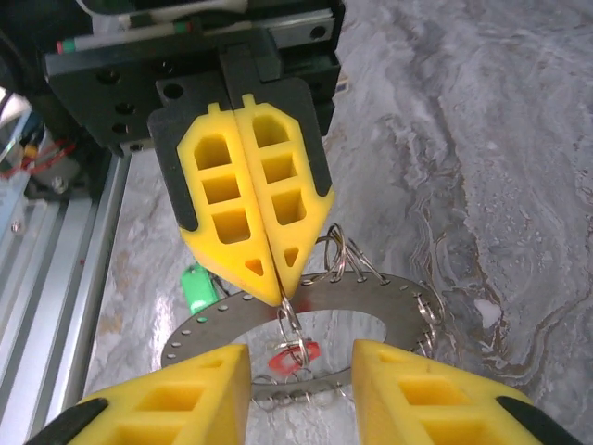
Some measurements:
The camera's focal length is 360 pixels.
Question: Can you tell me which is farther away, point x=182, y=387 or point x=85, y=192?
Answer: point x=85, y=192

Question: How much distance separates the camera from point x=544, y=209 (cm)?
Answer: 31.6

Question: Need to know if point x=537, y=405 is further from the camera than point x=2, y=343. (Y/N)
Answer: N

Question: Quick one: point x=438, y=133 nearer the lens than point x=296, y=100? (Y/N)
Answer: N

